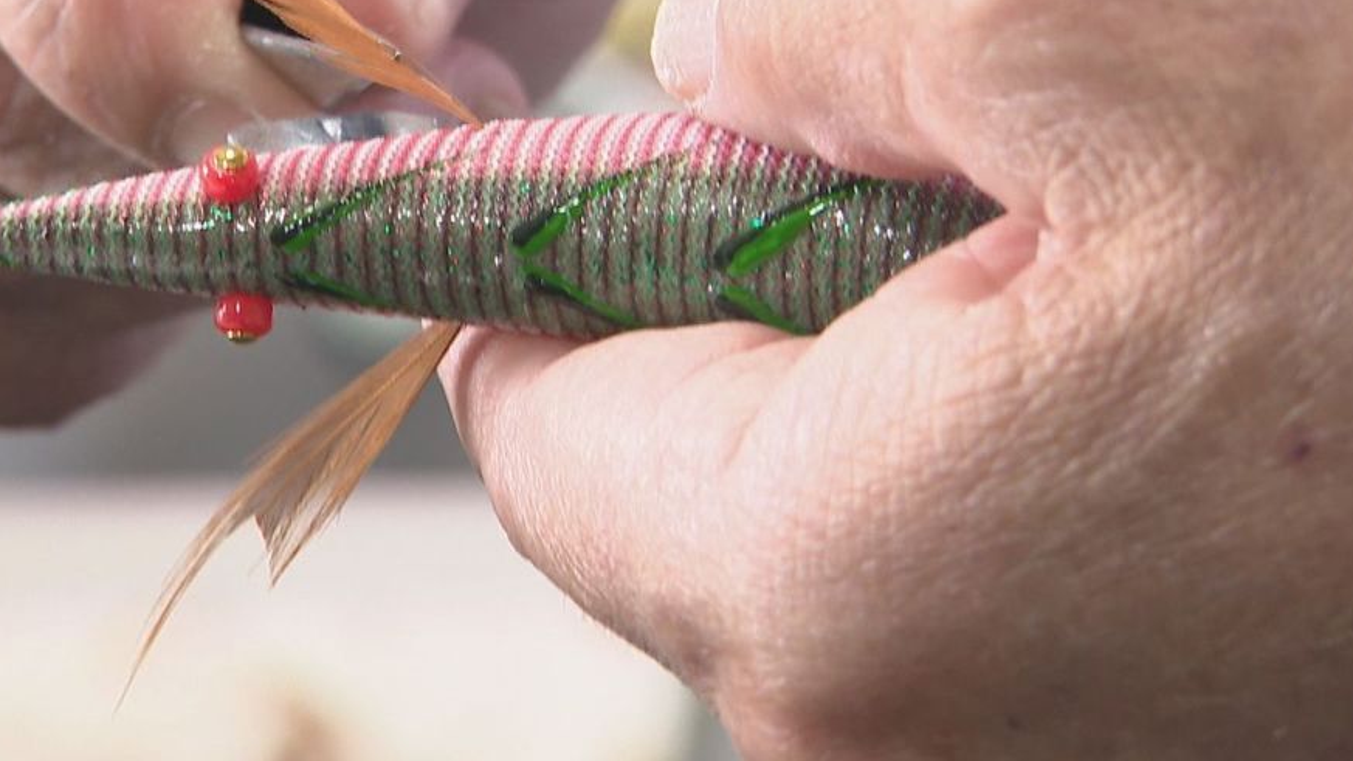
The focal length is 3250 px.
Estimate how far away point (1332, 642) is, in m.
0.22
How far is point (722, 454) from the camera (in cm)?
23.4
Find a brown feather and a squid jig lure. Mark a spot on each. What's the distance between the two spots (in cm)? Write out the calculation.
Brown feather: pixel (310, 468), depth ~ 26.9 cm
Squid jig lure: pixel (437, 248), depth ~ 25.8 cm
Gap across the image ~ 2.1 cm
Depth gap = 26.9 - 25.8 = 1.1 cm
Straight-line distance = sqrt(gap across the image**2 + depth gap**2) = sqrt(2.1**2 + 1.1**2) = 2.4 cm
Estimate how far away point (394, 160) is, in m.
0.26
